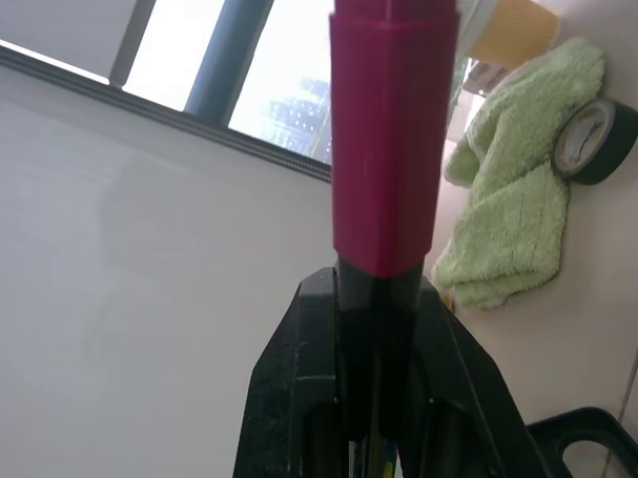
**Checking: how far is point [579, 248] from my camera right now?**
9.3 in.

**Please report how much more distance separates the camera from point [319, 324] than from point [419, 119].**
0.9 in.

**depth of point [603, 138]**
9.0 in.

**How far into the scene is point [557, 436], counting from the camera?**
7.0 in.

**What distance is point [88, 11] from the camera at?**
28.8 in.

